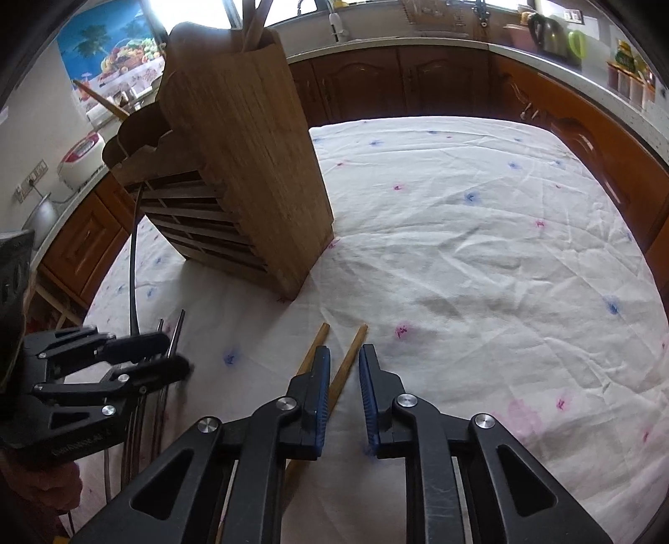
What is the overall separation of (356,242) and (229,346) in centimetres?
9.7

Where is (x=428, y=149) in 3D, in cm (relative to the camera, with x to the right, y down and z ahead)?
(8.0, -12.4, 20.0)

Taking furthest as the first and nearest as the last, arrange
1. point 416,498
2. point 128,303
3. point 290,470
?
point 128,303 → point 290,470 → point 416,498

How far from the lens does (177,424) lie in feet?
0.370

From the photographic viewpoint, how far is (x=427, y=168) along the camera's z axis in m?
0.183

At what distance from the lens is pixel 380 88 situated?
71.9 cm

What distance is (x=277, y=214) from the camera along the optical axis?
0.112 metres

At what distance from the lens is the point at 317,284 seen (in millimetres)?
144

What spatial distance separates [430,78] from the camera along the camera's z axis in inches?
25.12

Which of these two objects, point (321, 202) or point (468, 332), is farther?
point (321, 202)

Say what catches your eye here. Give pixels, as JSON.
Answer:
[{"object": "counter", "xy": [573, 78]}]

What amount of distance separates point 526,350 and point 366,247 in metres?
0.105

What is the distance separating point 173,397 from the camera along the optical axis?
4.87 inches

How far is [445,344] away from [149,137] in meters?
0.180

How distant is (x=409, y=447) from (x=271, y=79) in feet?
0.452

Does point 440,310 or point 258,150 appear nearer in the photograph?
point 258,150

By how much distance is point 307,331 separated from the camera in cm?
12.9

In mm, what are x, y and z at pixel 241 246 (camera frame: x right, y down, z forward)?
(-47, -19, 116)
